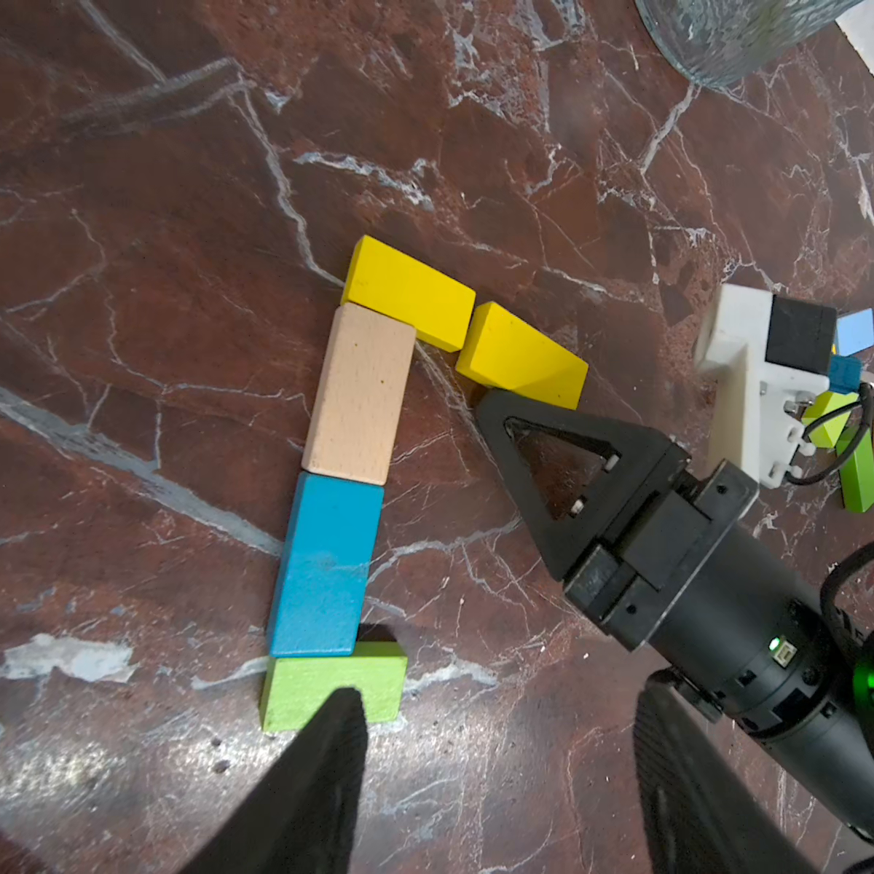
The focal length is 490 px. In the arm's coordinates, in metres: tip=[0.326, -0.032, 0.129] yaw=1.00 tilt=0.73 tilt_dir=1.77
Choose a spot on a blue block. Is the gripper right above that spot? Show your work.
Blue block: at (325, 562)
Spot straight below the gripper: (351, 583)
Error right in the image ≈ -0.009 m
Error up in the image ≈ 0.008 m
Image right, in the arm's axes = (cos(yaw), sin(yaw)) = (cos(1.00), sin(1.00)) = (0.540, 0.841)
Image up, in the arm's axes = (-sin(yaw), cos(yaw)) = (-0.841, 0.540)
Move = error right * image right + error up * image up = -0.009 * (0.540, 0.841) + 0.008 * (-0.841, 0.540) = (-0.012, -0.003) m
New position = tip + move = (0.326, -0.032) + (-0.012, -0.003) = (0.314, -0.035) m
Length of the move = sqrt((-0.012)^2 + (-0.003)^2) = 0.012 m
Lined up (within 0.02 m)? 0.012 < 0.02, so yes
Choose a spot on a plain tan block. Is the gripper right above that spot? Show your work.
Plain tan block: at (360, 395)
Spot straight below the gripper: (351, 583)
Error right in the image ≈ 0.002 m
Error up in the image ≈ 0.065 m
Image right, in the arm's axes = (cos(yaw), sin(yaw)) = (cos(1.00), sin(1.00)) = (0.540, 0.841)
Image up, in the arm's axes = (-sin(yaw), cos(yaw)) = (-0.841, 0.540)
Move = error right * image right + error up * image up = 0.002 * (0.540, 0.841) + 0.065 * (-0.841, 0.540) = (-0.054, 0.037) m
New position = tip + move = (0.326, -0.032) + (-0.054, 0.037) = (0.272, 0.005) m
Length of the move = sqrt((-0.054)^2 + 0.037^2) = 0.065 m
Lined up (within 0.02 m)? 0.065 >= 0.02, so no
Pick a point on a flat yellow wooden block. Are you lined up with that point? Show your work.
Flat yellow wooden block: at (520, 352)
Spot straight below the gripper: (351, 583)
Error right in the image ≈ 0.073 m
Error up in the image ≈ 0.086 m
Image right, in the arm's axes = (cos(yaw), sin(yaw)) = (cos(1.00), sin(1.00)) = (0.540, 0.841)
Image up, in the arm's axes = (-sin(yaw), cos(yaw)) = (-0.841, 0.540)
Move = error right * image right + error up * image up = 0.073 * (0.540, 0.841) + 0.086 * (-0.841, 0.540) = (-0.033, 0.108) m
New position = tip + move = (0.326, -0.032) + (-0.033, 0.108) = (0.293, 0.076) m
Length of the move = sqrt((-0.033)^2 + 0.108^2) = 0.113 m
Lined up (within 0.02 m)? 0.113 >= 0.02, so no
